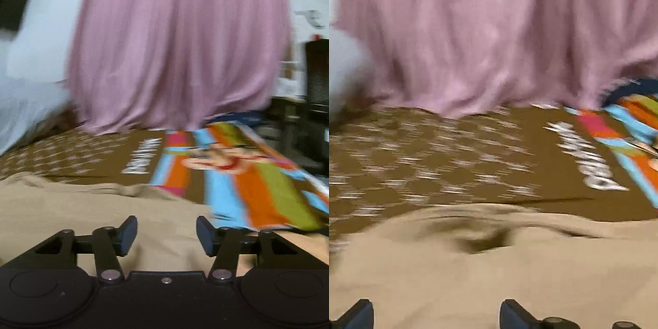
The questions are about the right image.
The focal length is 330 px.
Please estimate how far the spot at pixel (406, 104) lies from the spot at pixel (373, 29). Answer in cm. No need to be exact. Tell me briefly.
distance from the spot at pixel (406, 104) to the spot at pixel (373, 29) is roughly 41 centimeters
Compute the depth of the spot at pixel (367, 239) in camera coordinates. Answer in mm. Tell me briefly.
From the viewpoint of this photo, the spot at pixel (367, 239) is 343 millimeters away.
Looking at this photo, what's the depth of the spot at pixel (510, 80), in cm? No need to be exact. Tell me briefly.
From where the picture was taken, the spot at pixel (510, 80) is about 115 centimeters away.
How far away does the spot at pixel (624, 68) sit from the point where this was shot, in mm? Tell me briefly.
Along the camera's viewing axis, the spot at pixel (624, 68) is 1348 millimeters out.
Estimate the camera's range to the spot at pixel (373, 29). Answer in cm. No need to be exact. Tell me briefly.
The spot at pixel (373, 29) lies at roughly 115 centimeters from the camera.
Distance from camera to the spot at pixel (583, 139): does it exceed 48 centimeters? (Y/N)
Y
